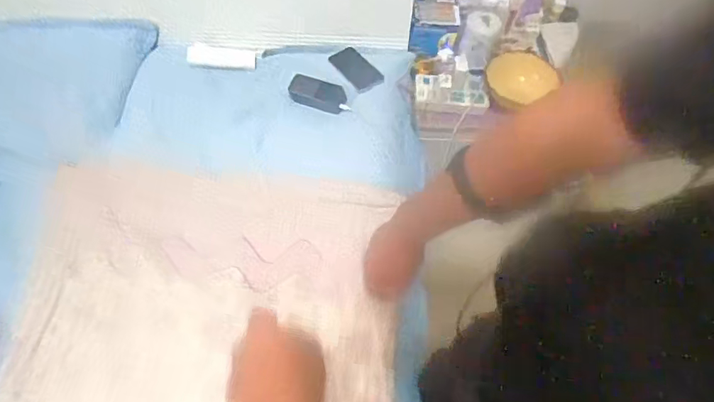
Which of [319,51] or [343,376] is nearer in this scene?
[343,376]

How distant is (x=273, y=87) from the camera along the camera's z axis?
3.879 feet

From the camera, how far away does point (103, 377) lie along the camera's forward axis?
2.713 feet

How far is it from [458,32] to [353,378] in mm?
877

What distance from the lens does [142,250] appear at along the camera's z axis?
3.135 ft

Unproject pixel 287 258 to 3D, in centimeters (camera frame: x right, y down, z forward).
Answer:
(-14.1, 11.6, 96.1)

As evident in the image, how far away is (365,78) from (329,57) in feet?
0.335

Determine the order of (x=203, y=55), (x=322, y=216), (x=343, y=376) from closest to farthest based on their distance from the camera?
1. (x=343, y=376)
2. (x=322, y=216)
3. (x=203, y=55)

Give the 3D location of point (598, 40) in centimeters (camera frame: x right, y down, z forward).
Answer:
(53.9, -35.7, 105.3)

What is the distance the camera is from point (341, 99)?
43.29 inches

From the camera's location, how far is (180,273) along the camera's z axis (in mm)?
952

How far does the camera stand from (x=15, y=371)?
81.0cm

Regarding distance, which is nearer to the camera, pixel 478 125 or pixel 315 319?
pixel 315 319

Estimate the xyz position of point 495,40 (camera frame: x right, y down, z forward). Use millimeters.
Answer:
(368, -429, 1259)

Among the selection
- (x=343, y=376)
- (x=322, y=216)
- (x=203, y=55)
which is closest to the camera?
(x=343, y=376)

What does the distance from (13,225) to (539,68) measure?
128.8cm

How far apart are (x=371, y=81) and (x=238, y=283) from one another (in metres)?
0.585

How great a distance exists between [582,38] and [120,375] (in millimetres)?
1162

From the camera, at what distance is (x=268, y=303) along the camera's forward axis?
3.051ft

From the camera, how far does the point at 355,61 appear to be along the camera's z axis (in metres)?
1.174

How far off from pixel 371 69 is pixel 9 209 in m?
0.867

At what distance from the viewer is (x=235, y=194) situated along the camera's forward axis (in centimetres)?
100.9
